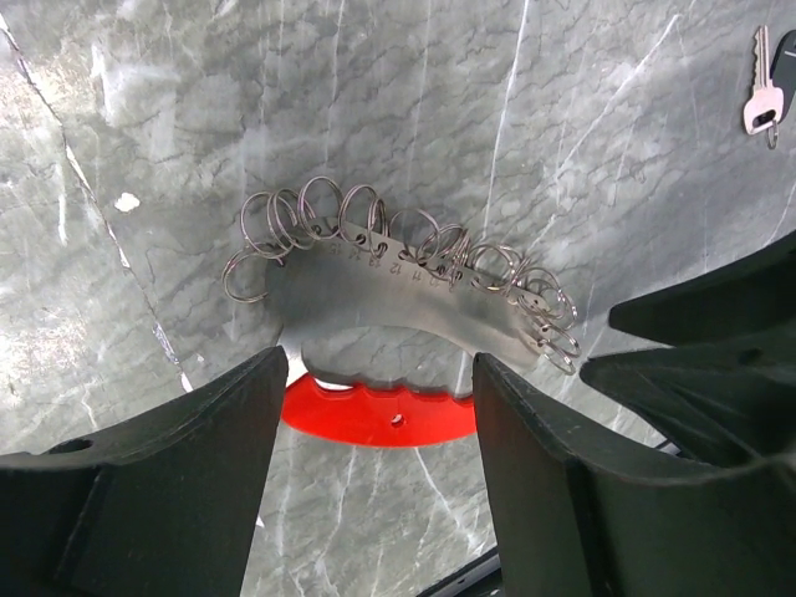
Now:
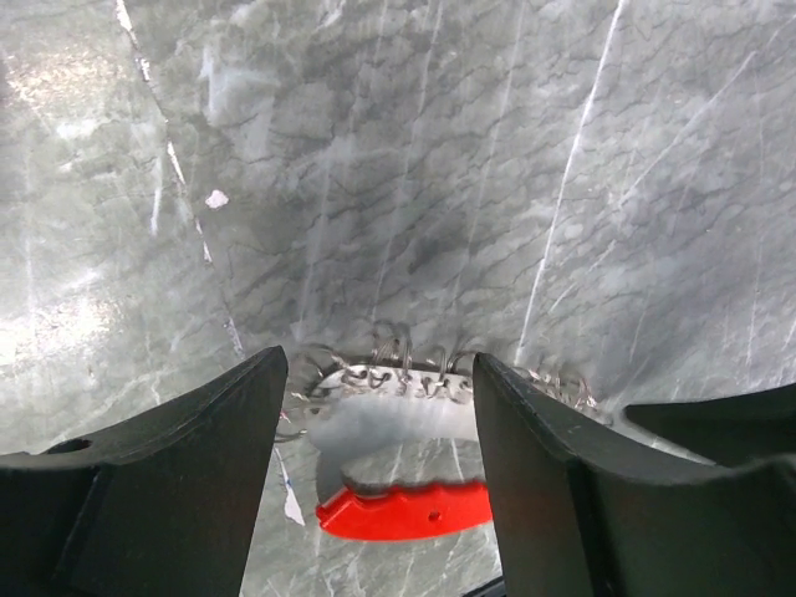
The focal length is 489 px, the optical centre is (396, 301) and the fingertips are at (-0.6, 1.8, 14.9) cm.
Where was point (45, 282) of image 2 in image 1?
out of view
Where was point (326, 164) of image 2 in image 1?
[240, 158]
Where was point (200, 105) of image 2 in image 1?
[96, 105]
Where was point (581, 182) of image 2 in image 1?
[513, 157]
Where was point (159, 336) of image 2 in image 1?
[83, 347]
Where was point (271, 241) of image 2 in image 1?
[192, 241]
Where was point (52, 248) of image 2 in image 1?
out of view
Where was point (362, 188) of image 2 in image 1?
[282, 180]
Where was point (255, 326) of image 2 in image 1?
[185, 329]
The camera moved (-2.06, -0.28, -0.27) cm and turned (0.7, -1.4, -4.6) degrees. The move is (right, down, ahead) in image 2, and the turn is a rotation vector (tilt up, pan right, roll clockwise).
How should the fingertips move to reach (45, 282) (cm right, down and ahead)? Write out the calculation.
In image 1: out of view, so can't triangulate
Depth by eye ≈ 15.2 cm
Right of the camera ≈ -11.1 cm
Down from the camera ≈ -0.6 cm
From the fingertips = (right, down, depth) - fingertips = (-11.1, -0.6, 15.2) - (-0.6, 1.8, 14.9) = (-10.5, -2.4, 0.3) cm
Would the fingertips close on that exact spot? no
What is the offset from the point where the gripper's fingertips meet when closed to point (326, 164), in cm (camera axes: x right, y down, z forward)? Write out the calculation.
In image 1: (240, 158)
Lens distortion: small
With the camera's turn undone = (240, 158) rotated by (-0.7, 1.4, 4.6) degrees = (265, 154)
Parallax in x = 265 - 326 = -61 px
Pixels from centre = 265 - 396 = -131 px
Depth = (focal length * move right - pixels from centre * move ahead) / parallax = (489 * (-2.06) - (-131) * (-0.27)) / (-61) = (-1007.34 - 35.37) / (-61) = -1042.71 / (-61) = 17.1 cm
Right of the camera = (x - centre x) * depth / focal length = (326 - 396) * 17.1 / 489 = -2.4 cm
Down from the camera = (y - centre y) * depth / focal length = (164 - 301) * 17.1 / 489 = -4.8 cm
From the fingertips = (right, down, depth) - fingertips = (-2.4, -4.8, 17.1) - (-0.6, 1.8, 14.9) = (-1.8, -6.6, 2.2) cm
Would the fingertips close on that exact spot? no
